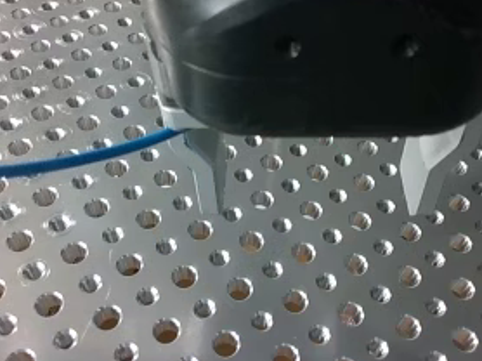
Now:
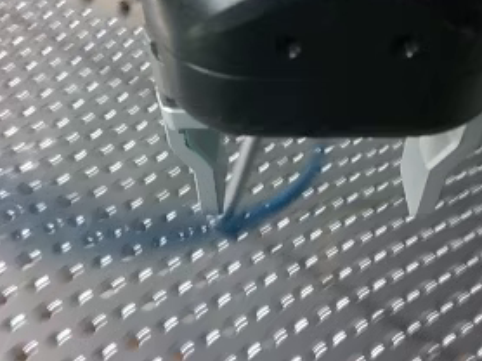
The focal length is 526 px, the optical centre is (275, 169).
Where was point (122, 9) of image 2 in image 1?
out of view
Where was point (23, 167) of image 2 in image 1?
[72, 36]
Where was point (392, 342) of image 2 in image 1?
out of view
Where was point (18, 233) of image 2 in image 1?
[75, 99]
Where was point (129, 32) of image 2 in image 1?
out of view
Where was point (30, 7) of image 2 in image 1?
out of view
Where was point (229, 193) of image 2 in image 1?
hidden
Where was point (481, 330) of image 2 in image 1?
out of view
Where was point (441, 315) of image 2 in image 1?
out of view
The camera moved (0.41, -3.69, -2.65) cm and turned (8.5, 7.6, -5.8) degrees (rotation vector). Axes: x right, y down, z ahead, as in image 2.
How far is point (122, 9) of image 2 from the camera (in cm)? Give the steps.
Match in image 1: out of view, so can't triangulate
Depth by eye ~ 41.4 cm
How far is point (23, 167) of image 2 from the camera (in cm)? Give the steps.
Match in image 1: (72, 36)
Lens distortion: small
With the camera's turn undone = (72, 36) rotated by (-8.5, -7.6, 5.8) degrees = (6, 87)
Shift in y = 87 - 167 = -80 px
Pixels from centre = 87 - 169 = -82 px
Depth = (focal length * move down - pixels from centre * move ahead) / shift = (526 * (-3.69) - (-82) * (-2.65)) / (-80) = (-1940.94 - 217.3) / (-80) = -2158.24 / (-80) = 27.0 cm
